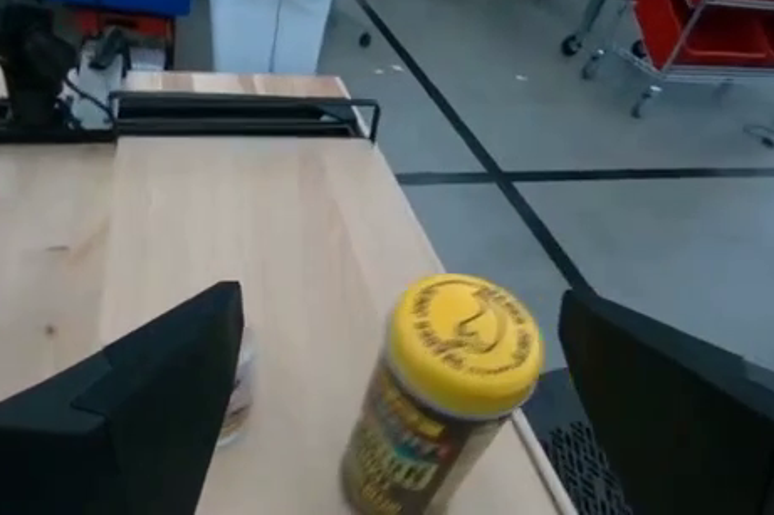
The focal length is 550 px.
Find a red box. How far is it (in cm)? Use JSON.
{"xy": [726, 39], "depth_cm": 274.6}
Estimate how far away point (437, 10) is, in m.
3.449
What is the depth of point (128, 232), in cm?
32.9
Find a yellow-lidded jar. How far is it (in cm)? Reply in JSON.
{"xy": [460, 363], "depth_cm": 15.8}
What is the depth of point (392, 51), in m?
2.837
